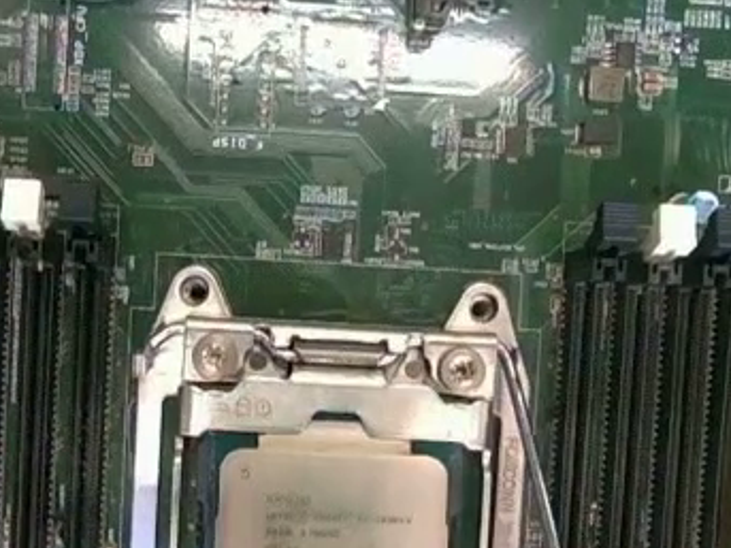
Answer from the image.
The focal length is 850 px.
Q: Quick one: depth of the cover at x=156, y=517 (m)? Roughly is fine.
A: 0.16m
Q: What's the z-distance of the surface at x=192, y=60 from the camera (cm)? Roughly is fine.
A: 17cm
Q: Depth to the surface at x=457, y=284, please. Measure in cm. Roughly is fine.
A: 17cm
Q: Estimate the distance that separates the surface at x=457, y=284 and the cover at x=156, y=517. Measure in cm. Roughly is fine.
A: 7cm
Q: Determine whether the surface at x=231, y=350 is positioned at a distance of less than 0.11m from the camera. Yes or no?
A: no
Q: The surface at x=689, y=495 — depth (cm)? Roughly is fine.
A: 17cm
